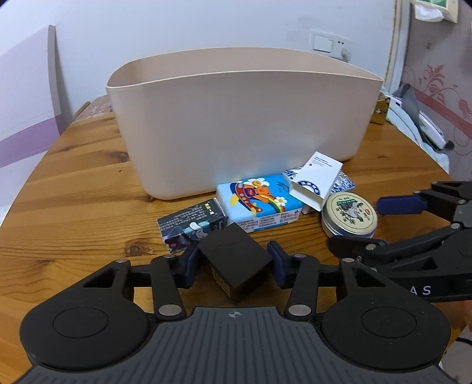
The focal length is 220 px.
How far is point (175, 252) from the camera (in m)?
0.165
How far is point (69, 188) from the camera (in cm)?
22.4
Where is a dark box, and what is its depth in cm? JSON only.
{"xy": [191, 224], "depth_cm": 15.9}
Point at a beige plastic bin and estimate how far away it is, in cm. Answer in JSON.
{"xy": [202, 119], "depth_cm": 14.8}
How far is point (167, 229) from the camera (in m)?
0.155
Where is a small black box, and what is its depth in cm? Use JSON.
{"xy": [238, 260], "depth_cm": 12.4}
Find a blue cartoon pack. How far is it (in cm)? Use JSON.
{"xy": [261, 203], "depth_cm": 17.7}
